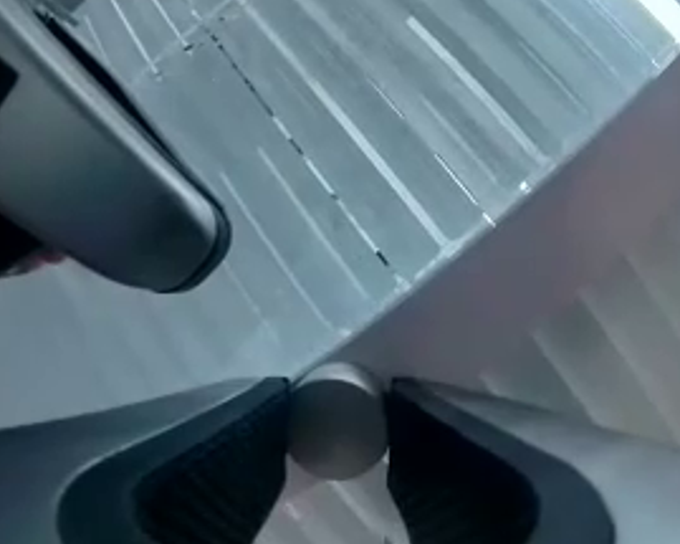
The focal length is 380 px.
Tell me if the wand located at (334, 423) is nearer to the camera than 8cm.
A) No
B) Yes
A
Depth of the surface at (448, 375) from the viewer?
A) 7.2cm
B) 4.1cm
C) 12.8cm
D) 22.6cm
C
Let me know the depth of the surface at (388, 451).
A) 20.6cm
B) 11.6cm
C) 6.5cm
B
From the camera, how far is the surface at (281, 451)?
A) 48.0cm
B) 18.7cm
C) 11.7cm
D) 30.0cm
C
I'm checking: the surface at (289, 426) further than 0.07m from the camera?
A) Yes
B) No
A
